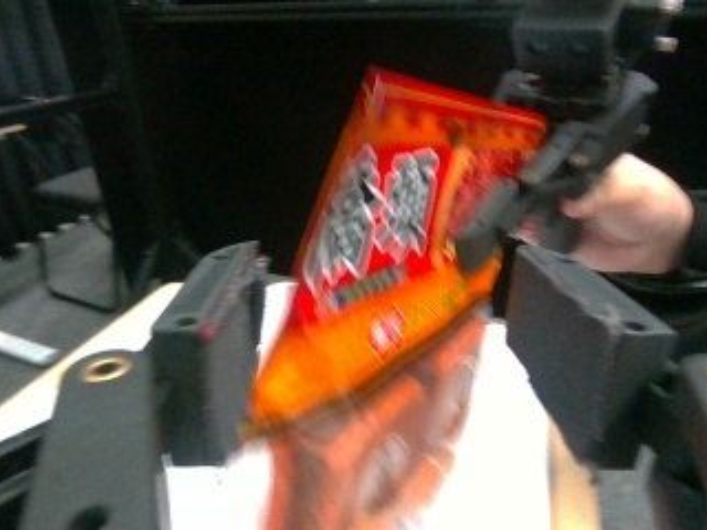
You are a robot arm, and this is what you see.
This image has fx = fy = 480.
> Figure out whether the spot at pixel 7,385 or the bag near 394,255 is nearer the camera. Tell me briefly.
Pretty sure it's the bag near 394,255.
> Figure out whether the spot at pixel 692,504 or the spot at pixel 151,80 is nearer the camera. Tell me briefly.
Pretty sure it's the spot at pixel 692,504.
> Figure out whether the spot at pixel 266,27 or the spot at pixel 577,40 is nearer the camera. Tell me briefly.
Pretty sure it's the spot at pixel 577,40.
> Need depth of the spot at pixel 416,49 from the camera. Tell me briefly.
About 120 cm from the camera.
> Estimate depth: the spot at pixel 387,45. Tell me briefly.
The camera is 122 cm from the spot at pixel 387,45.
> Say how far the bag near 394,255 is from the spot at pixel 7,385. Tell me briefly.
Roughly 171 cm in a straight line.
